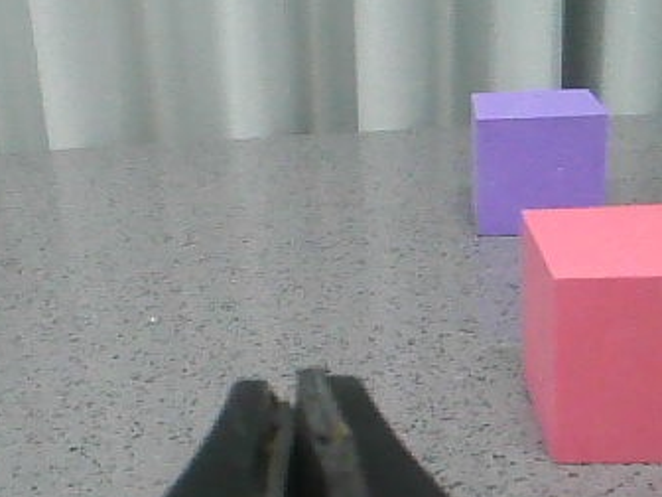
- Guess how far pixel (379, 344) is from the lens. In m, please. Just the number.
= 0.377
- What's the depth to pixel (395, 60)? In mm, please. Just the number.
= 690
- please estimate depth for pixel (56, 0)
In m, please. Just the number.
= 0.673
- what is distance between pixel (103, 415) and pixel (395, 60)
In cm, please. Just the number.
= 42.1
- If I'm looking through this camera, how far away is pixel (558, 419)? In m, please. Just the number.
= 0.292
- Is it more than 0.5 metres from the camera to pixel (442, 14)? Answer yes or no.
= Yes
